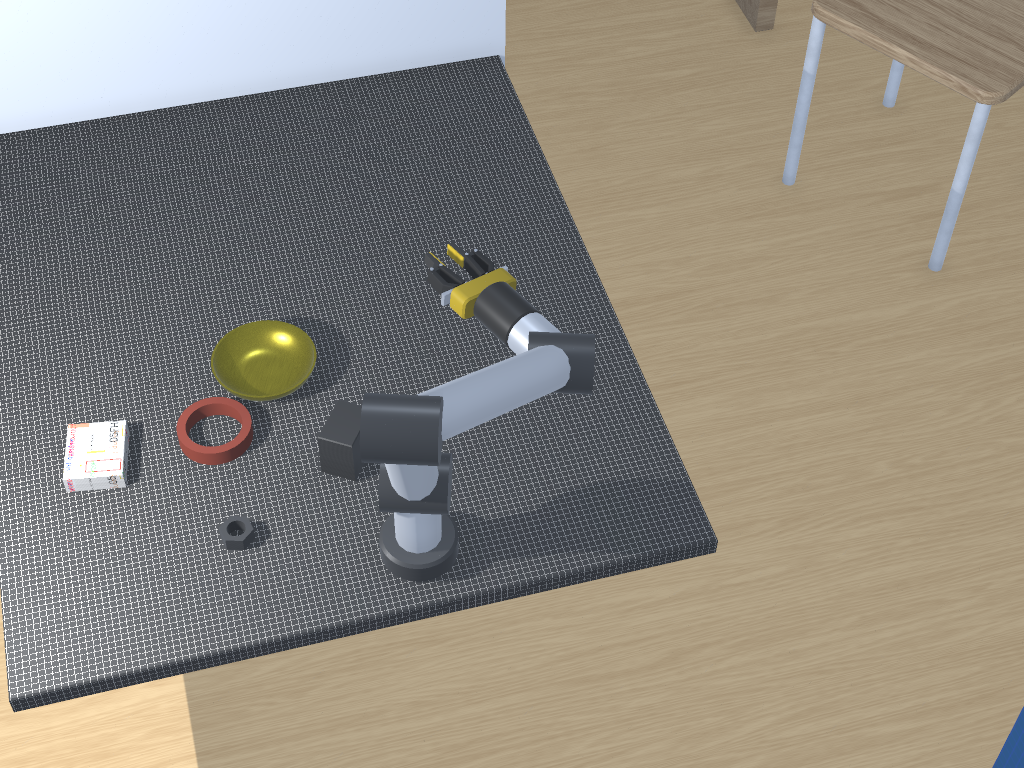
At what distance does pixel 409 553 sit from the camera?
194.8cm

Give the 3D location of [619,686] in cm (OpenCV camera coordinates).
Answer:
(17.7, 49.8, 257.4)

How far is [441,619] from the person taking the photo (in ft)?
8.711

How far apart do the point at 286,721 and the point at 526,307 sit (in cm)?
92.5

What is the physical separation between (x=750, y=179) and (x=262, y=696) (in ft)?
5.222

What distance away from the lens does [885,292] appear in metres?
3.193

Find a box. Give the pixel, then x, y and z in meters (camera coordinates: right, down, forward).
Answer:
[96,456], at (-0.546, 0.095, 2.053)

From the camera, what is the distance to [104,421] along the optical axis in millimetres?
2129

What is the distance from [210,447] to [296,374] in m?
0.179

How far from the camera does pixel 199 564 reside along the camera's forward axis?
6.479 ft

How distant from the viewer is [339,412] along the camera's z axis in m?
2.049

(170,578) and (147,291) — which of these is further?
(147,291)

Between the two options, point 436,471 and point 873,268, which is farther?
point 873,268

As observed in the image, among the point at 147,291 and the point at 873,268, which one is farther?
the point at 873,268

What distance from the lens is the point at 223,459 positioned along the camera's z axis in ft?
6.814

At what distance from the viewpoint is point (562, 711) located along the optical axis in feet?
8.338

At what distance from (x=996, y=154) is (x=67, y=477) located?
229.8cm

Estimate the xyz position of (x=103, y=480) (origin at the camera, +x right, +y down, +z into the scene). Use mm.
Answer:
(-533, 126, 2037)
